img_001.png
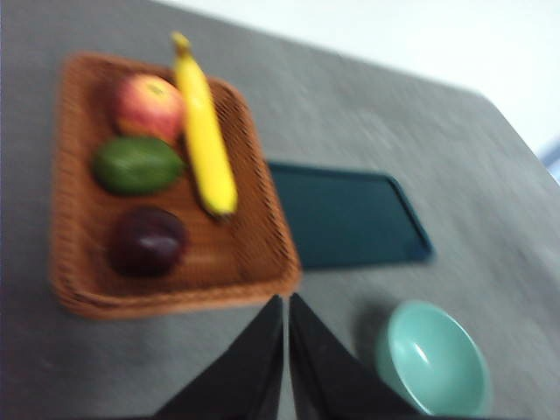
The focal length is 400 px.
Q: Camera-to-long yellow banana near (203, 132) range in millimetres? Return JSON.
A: {"answer_mm": 424}
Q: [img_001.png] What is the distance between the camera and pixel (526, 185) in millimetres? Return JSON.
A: {"answer_mm": 890}
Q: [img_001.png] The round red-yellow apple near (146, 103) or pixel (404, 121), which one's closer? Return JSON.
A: {"answer": "round red-yellow apple near (146, 103)"}
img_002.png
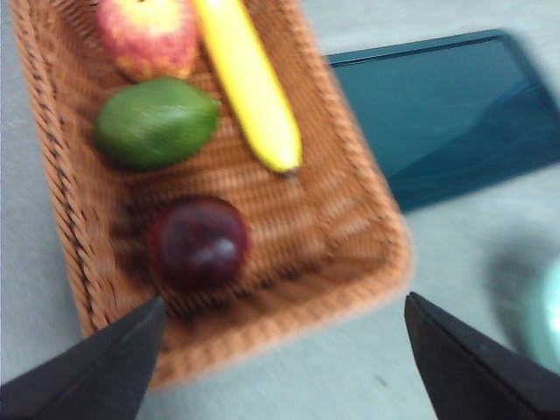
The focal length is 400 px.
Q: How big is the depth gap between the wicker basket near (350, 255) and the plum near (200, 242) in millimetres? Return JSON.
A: {"answer_mm": 52}
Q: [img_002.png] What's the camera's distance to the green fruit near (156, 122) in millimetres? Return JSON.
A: {"answer_mm": 251}
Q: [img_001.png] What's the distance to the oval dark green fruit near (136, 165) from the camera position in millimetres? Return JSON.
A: {"answer_mm": 357}
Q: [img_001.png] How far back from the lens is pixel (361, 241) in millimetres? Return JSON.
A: {"answer_mm": 522}
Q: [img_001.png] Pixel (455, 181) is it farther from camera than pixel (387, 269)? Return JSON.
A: {"answer": true}
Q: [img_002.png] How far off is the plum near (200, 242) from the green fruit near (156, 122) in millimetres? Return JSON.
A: {"answer_mm": 84}
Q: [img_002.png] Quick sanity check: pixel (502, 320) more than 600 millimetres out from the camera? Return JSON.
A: {"answer": false}
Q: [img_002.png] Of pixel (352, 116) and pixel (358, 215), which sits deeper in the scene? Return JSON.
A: {"answer": "pixel (352, 116)"}
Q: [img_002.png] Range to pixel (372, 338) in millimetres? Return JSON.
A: {"answer_mm": 294}
